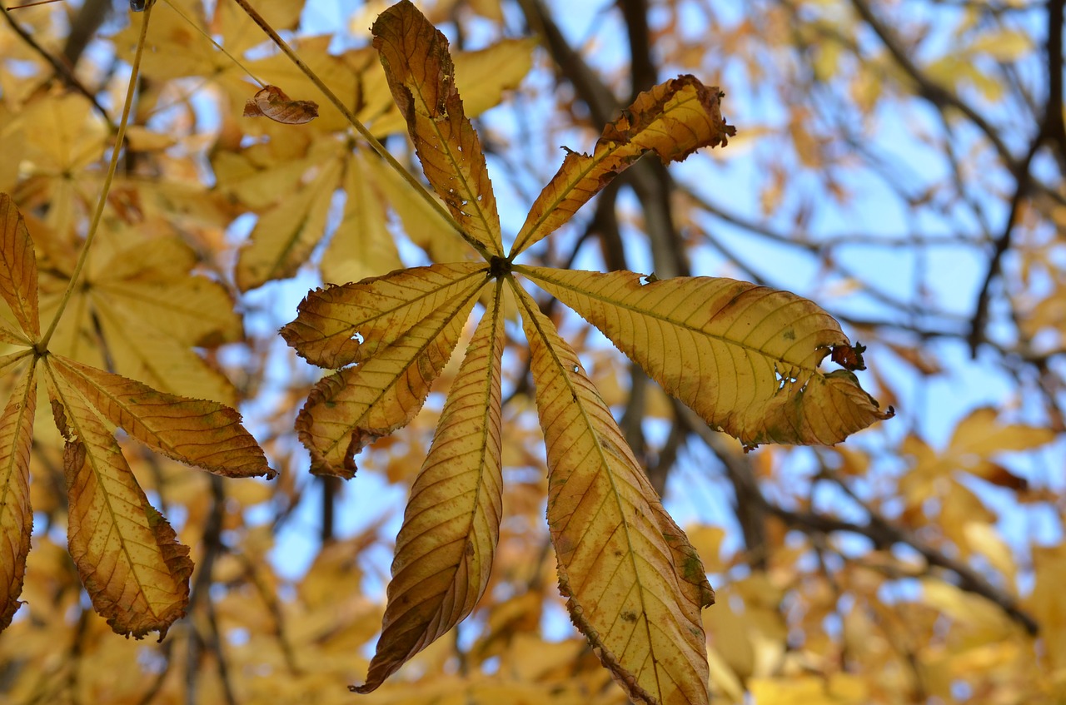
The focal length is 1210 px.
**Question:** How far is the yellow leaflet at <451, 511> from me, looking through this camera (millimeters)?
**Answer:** roughly 399 mm

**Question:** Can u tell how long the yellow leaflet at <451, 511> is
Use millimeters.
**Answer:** roughly 140 mm

